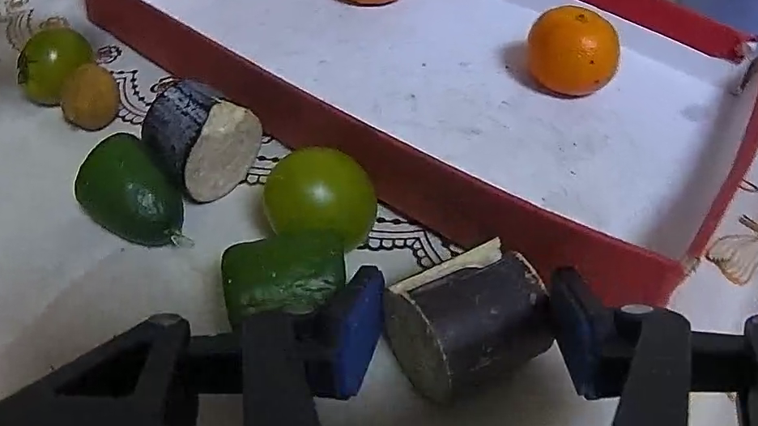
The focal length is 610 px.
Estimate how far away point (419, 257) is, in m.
0.19
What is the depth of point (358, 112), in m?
0.25
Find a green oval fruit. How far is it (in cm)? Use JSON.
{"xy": [128, 189], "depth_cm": 16.7}
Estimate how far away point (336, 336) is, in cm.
9.6
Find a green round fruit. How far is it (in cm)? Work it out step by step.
Position in the image: (320, 198)
Edges: (265, 181), (377, 210)
Size in pixels = √((377 - 265)² + (210 - 181)²) = 116 px
Real size ≈ 3.4 cm
Depth = focal length × real size / size in pixels = 610 × 3.4 / 116 = 17.9 cm
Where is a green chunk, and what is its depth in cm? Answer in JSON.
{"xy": [283, 276], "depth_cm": 14.2}
